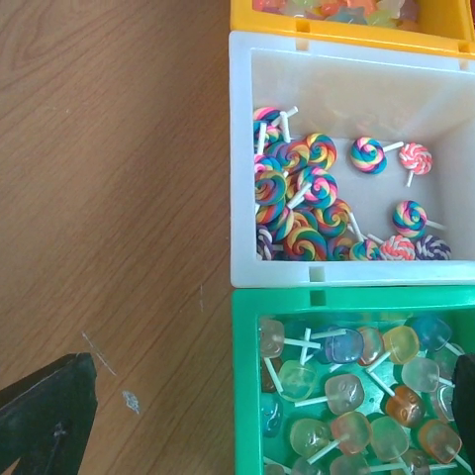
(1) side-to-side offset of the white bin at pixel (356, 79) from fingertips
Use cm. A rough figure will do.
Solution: For the white bin at pixel (356, 79): 4 cm to the right.
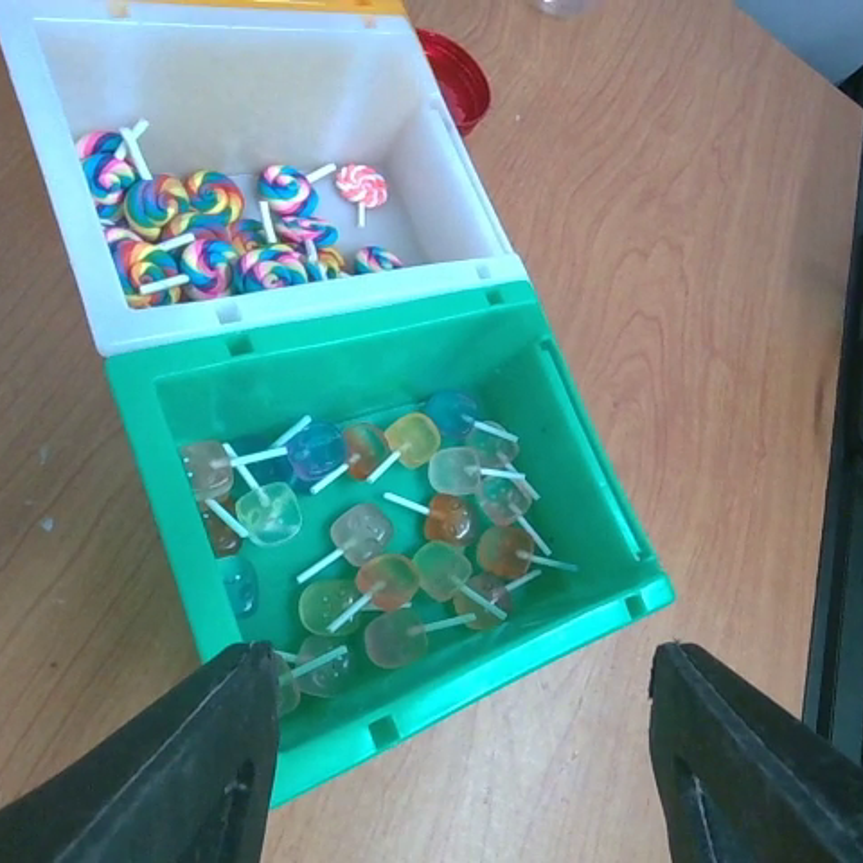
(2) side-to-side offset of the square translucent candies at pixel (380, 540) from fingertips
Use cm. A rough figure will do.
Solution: For the square translucent candies at pixel (380, 540): 3 cm to the left.
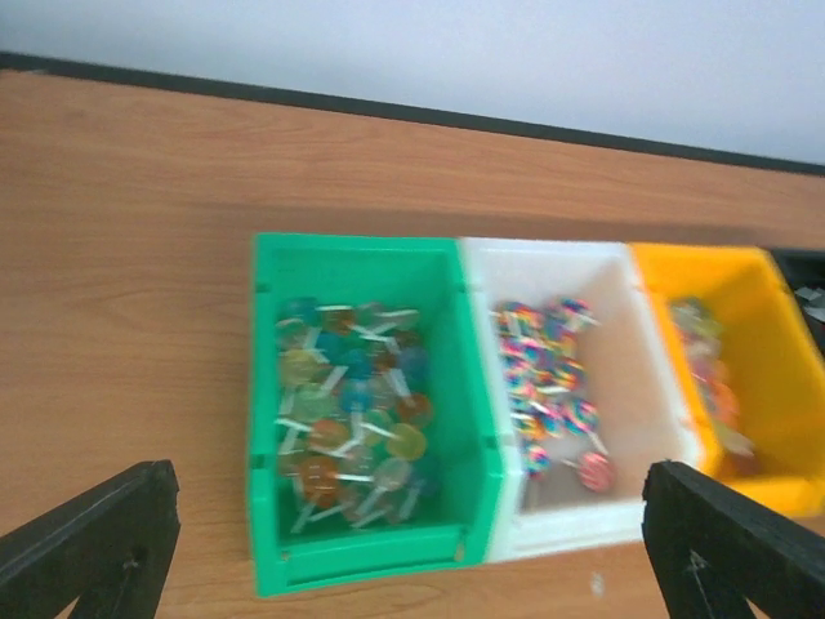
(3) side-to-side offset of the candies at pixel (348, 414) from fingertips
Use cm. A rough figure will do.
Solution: For the candies at pixel (348, 414): 4 cm to the left.
